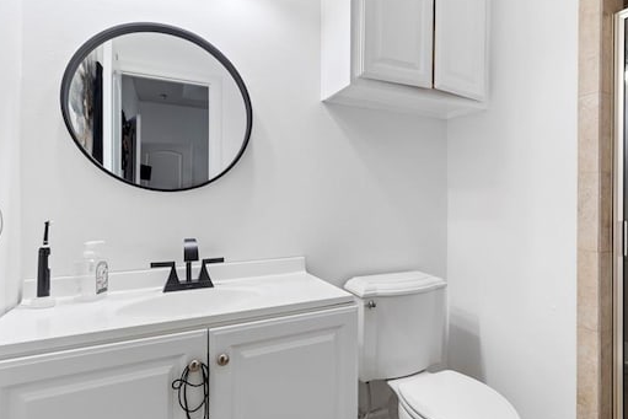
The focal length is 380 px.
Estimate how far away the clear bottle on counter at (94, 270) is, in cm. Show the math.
Edges: (92, 240), (92, 299)
Real size ≈ 19.9 cm
Apparent size = 299 - 240 = 59 px
Depth = focal length · real size / apparent size = 380 · 19.9 / 59 = 128.2 cm
